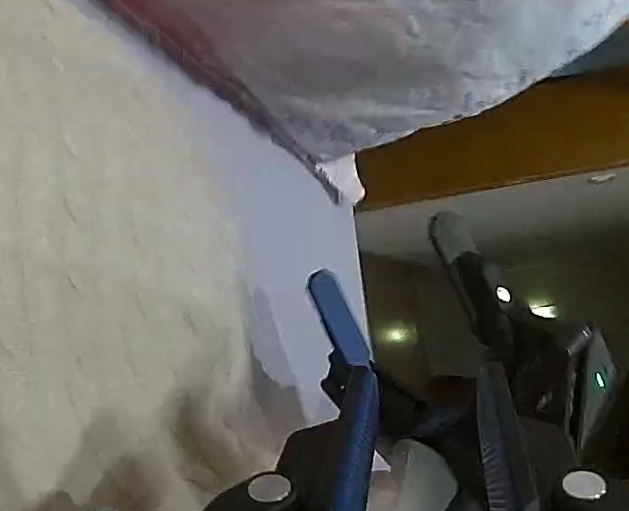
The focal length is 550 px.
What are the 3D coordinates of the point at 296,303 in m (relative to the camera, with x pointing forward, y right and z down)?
(0.368, -0.012, 0.032)

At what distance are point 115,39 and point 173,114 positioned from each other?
0.167 feet

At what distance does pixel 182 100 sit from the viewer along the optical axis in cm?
27.1

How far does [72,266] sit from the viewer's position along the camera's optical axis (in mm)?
182

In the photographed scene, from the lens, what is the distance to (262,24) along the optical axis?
0.797ft

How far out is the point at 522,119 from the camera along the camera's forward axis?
1.48 m

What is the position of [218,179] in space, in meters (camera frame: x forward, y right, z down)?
(0.298, -0.053, -0.041)

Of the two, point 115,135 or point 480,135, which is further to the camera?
point 480,135

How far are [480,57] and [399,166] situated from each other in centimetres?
134.5

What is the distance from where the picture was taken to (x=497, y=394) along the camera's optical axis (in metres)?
0.10

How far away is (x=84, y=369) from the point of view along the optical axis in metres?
0.18

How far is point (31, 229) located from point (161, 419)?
0.09 metres

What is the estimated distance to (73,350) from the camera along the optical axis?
0.17 m

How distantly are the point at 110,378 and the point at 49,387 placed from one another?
3.1cm

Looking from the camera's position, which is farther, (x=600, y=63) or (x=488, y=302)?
(x=600, y=63)

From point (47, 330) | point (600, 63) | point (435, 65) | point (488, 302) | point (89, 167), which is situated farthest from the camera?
point (600, 63)

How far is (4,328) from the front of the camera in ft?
0.48

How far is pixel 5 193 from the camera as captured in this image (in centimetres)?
15.7

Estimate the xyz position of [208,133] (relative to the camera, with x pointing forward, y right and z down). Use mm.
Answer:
(294, -60, -65)

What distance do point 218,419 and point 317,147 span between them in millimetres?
233

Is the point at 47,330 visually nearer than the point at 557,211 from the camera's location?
Yes

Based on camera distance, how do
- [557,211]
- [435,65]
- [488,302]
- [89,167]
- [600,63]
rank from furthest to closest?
[557,211] > [600,63] > [435,65] > [488,302] > [89,167]

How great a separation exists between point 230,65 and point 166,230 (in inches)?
3.74
